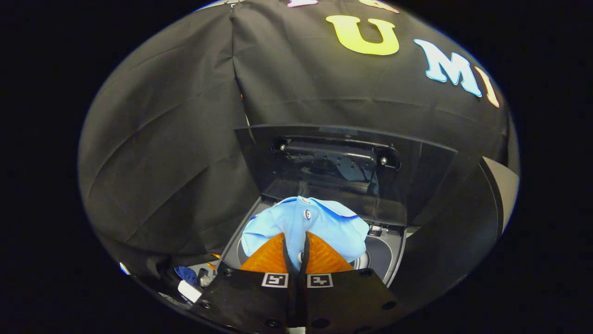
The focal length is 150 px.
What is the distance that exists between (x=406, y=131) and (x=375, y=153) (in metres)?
0.594

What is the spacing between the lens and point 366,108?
599mm

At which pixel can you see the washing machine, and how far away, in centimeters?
[391,260], 21.2 centimeters

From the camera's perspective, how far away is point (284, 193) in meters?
0.367

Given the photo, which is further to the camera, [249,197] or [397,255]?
[249,197]

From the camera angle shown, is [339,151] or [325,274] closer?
[325,274]

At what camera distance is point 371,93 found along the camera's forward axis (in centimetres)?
54.5

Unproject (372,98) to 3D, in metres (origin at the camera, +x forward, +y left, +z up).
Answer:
(0.558, -0.329, 0.390)

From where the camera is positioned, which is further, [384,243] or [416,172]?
[384,243]

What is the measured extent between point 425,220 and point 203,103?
1.562 meters

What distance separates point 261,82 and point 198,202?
2.410 ft

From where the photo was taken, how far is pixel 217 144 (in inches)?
24.56

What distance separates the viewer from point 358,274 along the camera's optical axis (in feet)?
0.204

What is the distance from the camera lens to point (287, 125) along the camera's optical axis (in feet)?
0.727

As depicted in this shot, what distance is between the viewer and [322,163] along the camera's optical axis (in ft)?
0.811

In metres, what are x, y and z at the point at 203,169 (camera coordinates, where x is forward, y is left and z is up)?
(0.603, 0.453, 0.019)

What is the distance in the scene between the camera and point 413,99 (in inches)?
18.46

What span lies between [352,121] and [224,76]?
0.671 meters
